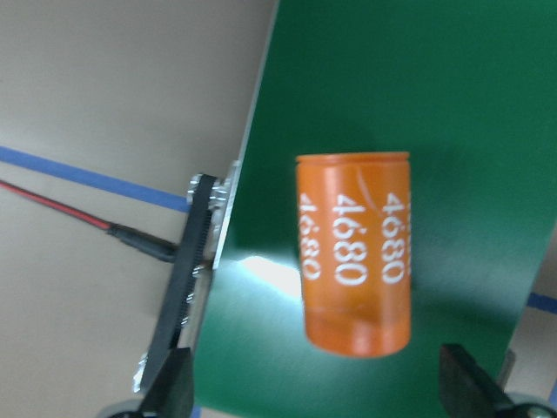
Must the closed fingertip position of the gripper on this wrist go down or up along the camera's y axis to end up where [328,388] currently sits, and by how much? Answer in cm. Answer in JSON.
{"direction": "down", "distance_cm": 3.6}

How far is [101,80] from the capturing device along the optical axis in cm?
27.3

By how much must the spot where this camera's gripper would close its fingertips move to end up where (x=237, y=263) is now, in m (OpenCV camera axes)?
(-0.035, -0.031, 0.043)

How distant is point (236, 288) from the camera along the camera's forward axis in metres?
0.206

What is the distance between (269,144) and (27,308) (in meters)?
0.236

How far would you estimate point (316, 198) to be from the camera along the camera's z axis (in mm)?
162

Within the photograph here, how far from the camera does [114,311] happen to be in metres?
0.295

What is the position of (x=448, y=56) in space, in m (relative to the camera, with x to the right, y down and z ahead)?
(0.077, -0.070, 0.186)

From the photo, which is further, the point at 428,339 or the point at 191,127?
the point at 191,127

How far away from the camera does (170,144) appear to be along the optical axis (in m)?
0.276

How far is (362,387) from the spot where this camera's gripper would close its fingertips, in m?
0.066

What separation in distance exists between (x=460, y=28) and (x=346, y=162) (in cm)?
9.3

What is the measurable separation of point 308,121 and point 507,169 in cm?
9.7

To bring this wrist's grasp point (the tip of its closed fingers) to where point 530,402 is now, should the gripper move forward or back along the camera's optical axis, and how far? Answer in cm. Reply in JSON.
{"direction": "back", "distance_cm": 5.5}

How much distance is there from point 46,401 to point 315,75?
31.3cm

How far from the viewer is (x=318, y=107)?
19.2cm

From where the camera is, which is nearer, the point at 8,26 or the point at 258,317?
the point at 258,317

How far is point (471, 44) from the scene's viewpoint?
0.185m

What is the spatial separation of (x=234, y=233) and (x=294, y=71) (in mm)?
84

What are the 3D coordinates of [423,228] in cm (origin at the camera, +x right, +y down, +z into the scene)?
(6.9, 1.0, 19.7)

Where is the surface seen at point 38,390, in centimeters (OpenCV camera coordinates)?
(-18.8, 14.0, 30.8)

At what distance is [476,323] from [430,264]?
3.9 cm

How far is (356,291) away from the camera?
15.8 cm

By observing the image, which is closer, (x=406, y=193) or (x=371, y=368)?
(x=406, y=193)

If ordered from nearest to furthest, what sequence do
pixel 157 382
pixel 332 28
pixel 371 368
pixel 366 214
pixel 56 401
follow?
pixel 157 382 → pixel 366 214 → pixel 332 28 → pixel 371 368 → pixel 56 401

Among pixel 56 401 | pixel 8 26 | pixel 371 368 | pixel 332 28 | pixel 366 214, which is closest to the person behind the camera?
pixel 366 214

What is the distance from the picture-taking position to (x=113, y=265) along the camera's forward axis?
290 millimetres
